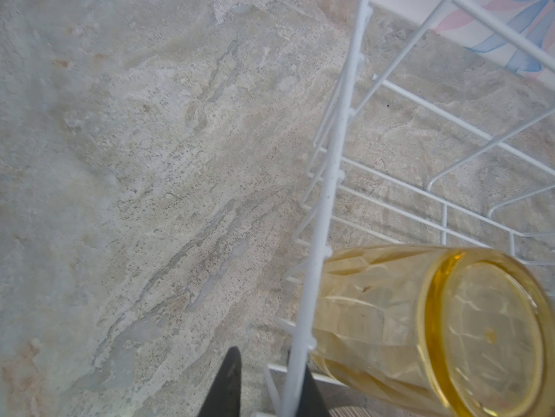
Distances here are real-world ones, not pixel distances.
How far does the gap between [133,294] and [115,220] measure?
0.048 m

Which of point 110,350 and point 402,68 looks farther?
point 402,68

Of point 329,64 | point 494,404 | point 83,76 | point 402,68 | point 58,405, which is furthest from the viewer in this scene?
point 402,68

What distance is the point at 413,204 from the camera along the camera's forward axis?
25.4cm

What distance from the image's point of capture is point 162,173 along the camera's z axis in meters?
0.182

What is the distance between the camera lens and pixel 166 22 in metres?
0.214

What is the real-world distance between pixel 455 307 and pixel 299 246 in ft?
0.396

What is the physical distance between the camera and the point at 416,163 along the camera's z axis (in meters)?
0.269

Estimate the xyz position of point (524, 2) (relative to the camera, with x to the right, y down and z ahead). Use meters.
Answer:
(0.300, -0.234, 0.334)

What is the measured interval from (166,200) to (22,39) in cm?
14.9

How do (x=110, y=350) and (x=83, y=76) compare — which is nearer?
(x=110, y=350)

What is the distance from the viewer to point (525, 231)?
0.299 metres

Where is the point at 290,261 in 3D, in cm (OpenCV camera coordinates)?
(1.0, 3.9, 19.8)

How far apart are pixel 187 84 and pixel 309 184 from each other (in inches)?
5.04

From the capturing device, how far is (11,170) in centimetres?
15.1

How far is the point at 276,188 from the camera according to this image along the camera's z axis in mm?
210

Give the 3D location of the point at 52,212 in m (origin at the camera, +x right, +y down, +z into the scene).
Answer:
(-0.145, 0.003, 0.153)

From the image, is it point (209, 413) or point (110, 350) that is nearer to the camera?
point (209, 413)

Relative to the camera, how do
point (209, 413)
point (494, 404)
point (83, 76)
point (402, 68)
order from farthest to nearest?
1. point (402, 68)
2. point (83, 76)
3. point (494, 404)
4. point (209, 413)

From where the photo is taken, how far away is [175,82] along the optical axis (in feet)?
0.667

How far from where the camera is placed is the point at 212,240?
182mm

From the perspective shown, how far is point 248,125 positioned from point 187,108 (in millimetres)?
51

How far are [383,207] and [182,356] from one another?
0.667 feet
